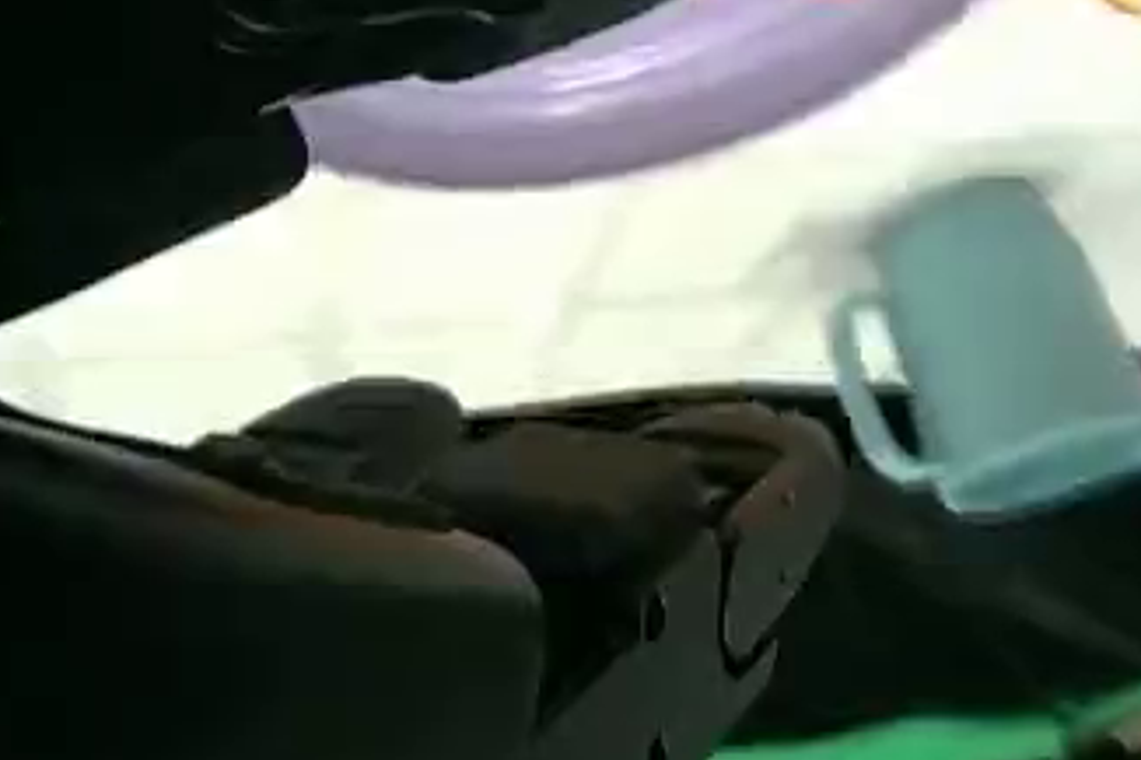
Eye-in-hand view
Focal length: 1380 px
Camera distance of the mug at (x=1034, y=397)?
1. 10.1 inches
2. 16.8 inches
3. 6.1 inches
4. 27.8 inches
2. 16.8 inches
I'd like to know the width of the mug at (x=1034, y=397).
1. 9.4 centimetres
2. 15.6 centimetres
1. 9.4 centimetres
